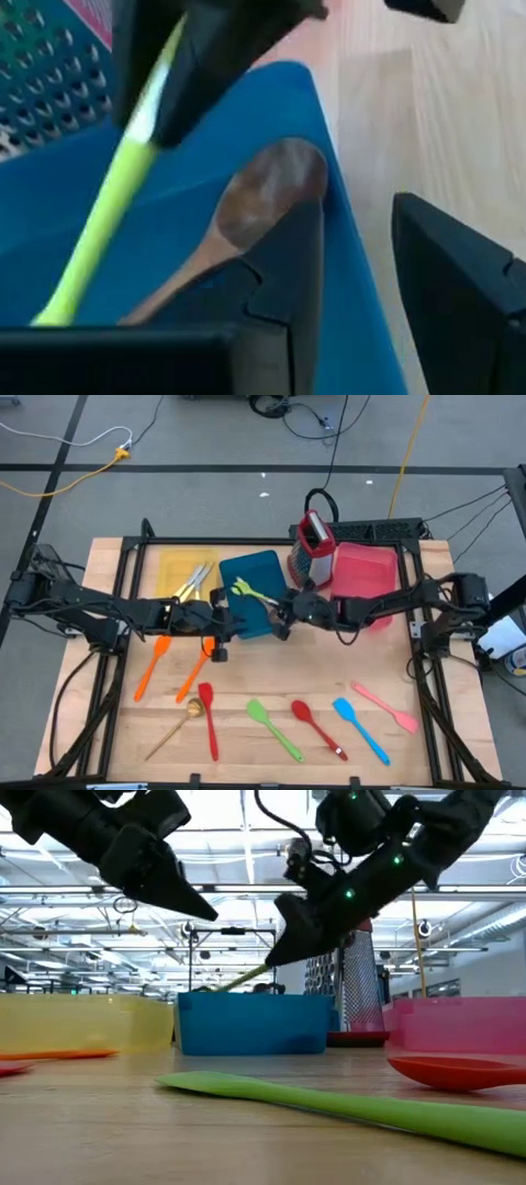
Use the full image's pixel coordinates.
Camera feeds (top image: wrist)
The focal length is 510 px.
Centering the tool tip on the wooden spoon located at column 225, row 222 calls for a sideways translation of five centimetres left.
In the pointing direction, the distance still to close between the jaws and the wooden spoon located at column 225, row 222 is fourteen centimetres.
